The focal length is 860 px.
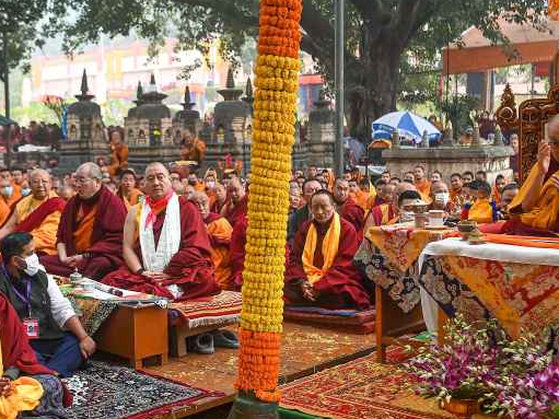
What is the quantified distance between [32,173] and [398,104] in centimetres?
2358

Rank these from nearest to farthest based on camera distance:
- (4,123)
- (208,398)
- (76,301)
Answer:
(208,398), (76,301), (4,123)

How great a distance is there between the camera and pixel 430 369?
193 inches

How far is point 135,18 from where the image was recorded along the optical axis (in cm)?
2572

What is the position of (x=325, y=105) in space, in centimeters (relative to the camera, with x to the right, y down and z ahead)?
(132, -300, 2484)

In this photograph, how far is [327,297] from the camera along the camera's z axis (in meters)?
8.23

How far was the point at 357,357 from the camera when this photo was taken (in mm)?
6994

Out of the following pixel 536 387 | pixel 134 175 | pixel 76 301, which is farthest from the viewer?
pixel 134 175

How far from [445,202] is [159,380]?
14.5 ft

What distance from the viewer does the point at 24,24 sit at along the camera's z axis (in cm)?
2800

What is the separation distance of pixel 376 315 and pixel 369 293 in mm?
1891

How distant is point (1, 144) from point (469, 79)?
2237cm

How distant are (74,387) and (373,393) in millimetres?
2073

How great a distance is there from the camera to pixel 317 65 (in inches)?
1027

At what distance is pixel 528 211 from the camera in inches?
227

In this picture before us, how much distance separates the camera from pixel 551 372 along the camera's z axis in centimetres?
448

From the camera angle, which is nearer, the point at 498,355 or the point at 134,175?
the point at 498,355

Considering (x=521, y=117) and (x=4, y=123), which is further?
(x=4, y=123)

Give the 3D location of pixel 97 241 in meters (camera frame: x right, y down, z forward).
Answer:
(-1.75, 0.31, 8.14)

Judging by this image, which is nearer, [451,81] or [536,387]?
[536,387]

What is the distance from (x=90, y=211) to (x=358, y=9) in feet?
49.8

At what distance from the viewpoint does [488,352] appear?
4883 millimetres

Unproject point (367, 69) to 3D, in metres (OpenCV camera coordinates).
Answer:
(2.25, -3.61, 22.20)
